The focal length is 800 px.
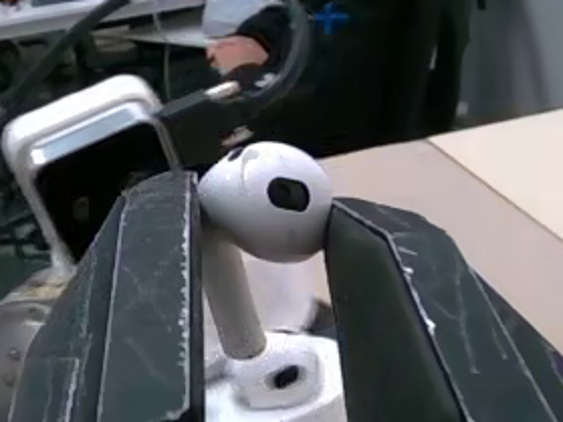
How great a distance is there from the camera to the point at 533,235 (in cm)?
63.3

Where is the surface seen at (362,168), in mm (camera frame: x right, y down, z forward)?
(77, -42, 783)

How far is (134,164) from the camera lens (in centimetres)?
23.0

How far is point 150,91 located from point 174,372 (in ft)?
0.59

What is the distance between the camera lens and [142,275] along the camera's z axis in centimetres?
7.1

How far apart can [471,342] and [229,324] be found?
0.07m

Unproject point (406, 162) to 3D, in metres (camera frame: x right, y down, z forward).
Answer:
(0.120, -0.048, 0.786)

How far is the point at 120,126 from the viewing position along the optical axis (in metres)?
0.22

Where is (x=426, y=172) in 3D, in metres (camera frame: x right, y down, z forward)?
(0.134, -0.037, 0.757)

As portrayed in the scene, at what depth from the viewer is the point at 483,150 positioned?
791mm

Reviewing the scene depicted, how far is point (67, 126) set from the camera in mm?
223

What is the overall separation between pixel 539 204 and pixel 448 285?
2.078 feet

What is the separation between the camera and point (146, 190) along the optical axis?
0.09 metres

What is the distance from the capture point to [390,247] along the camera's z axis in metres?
0.08

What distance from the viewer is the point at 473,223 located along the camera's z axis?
66.2 centimetres
